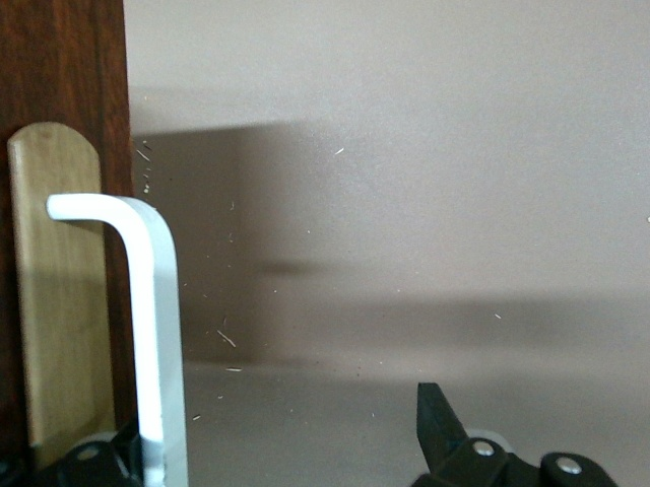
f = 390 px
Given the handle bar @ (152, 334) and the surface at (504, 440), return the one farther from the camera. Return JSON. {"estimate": "surface at (504, 440)"}
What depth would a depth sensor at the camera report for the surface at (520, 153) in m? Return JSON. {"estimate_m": 0.23}
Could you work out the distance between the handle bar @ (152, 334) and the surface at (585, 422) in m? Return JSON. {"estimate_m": 0.26}
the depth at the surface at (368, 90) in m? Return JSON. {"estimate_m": 0.25}
